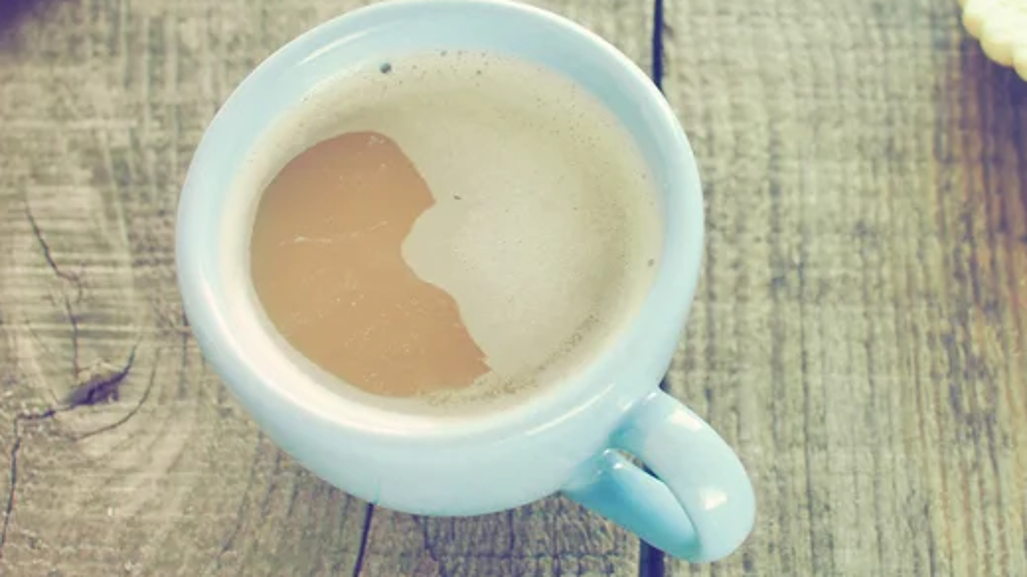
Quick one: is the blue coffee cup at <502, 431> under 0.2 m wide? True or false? True.
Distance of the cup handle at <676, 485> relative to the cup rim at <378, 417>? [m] 0.050 m.
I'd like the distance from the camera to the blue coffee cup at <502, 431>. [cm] 27.0 cm.
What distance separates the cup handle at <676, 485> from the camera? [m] 0.275 m.
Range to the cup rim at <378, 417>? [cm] 29.1 cm.
